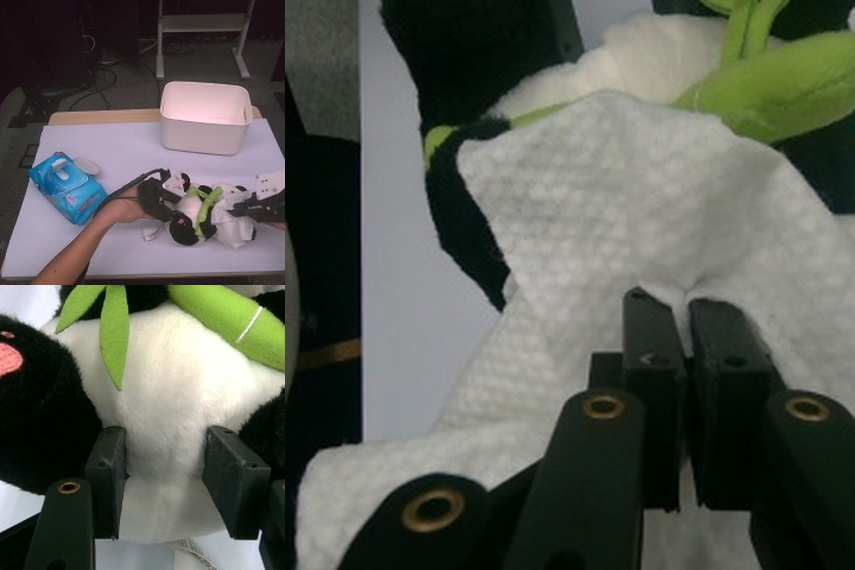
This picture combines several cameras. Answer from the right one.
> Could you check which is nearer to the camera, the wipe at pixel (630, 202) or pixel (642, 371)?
pixel (642, 371)
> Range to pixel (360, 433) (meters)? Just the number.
0.303
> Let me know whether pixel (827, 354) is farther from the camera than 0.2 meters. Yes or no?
No.
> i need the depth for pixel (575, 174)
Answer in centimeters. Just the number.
10.6
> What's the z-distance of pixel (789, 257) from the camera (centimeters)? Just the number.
9.4
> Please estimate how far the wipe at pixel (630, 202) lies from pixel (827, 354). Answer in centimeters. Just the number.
4.7
